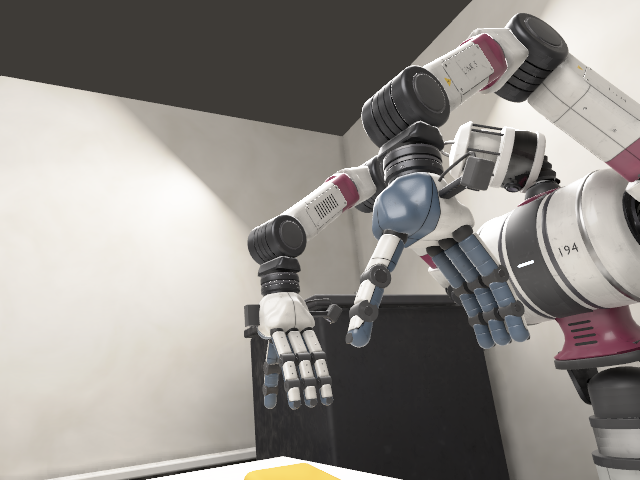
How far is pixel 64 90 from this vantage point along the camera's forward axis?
2.386 m

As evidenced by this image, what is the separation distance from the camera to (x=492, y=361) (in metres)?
1.895

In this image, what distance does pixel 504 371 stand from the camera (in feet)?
6.033

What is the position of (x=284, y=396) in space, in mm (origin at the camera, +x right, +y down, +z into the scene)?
(-137, 604, 1781)

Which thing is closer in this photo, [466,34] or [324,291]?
[466,34]

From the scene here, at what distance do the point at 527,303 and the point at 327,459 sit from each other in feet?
2.960

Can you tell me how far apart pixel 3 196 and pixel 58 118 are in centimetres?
48.7

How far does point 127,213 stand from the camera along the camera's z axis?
232.8 centimetres

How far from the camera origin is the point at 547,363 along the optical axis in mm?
1672

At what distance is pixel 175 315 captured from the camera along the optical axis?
2273 millimetres

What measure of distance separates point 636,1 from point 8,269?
259.0cm

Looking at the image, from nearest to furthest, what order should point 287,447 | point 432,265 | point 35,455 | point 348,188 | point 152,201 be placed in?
point 348,188 → point 432,265 → point 287,447 → point 35,455 → point 152,201

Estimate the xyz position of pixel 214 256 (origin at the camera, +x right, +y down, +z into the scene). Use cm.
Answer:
(-56.3, 8.8, 246.0)

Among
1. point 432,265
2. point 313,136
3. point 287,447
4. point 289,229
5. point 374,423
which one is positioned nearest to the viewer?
point 289,229

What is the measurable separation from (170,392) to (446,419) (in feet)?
4.122

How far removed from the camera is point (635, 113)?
651 millimetres

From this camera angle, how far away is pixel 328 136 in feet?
10.119

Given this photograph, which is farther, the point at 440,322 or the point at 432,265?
the point at 440,322

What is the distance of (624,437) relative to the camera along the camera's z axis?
767 mm

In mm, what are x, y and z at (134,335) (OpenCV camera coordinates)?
(-869, 448, 2161)

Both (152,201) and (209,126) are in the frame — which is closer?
(152,201)

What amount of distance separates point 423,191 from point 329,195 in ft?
1.286

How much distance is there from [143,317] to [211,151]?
101.3cm
